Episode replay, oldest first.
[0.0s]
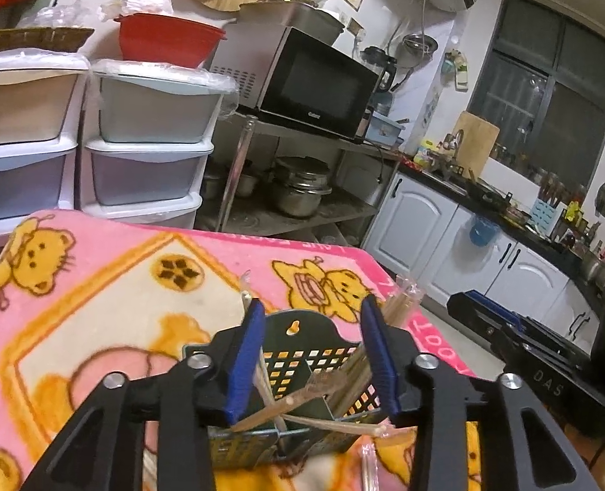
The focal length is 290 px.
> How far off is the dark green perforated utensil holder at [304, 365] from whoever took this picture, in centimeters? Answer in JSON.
{"result_cm": 25.1}
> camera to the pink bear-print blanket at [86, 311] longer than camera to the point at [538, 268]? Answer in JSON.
{"result": false}
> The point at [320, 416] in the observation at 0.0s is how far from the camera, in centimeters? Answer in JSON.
{"result_cm": 21.2}
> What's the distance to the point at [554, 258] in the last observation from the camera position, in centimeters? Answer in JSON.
{"result_cm": 114.8}
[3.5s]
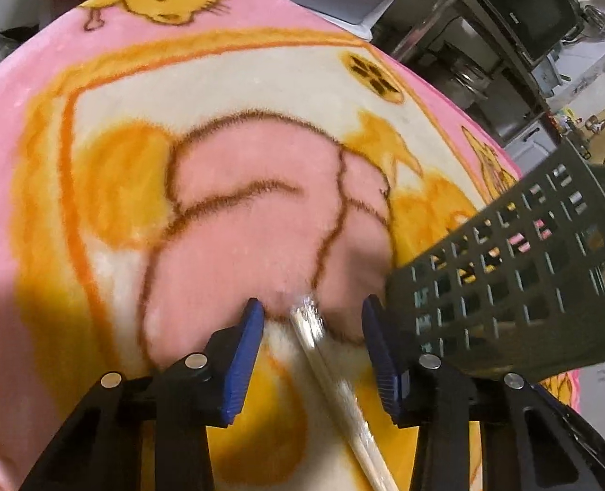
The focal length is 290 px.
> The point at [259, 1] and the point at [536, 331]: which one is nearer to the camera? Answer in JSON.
{"result": "point at [536, 331]"}
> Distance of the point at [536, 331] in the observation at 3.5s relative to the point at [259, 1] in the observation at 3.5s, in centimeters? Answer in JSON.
{"result_cm": 41.4}
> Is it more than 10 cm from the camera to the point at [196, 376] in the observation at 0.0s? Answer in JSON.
{"result": false}
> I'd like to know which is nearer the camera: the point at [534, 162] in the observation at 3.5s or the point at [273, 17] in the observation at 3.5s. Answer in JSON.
{"result": "point at [273, 17] in the observation at 3.5s"}
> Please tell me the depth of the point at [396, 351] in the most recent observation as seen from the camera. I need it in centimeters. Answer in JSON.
{"result_cm": 8.2}
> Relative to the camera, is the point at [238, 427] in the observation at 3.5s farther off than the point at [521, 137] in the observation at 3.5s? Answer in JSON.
{"result": false}
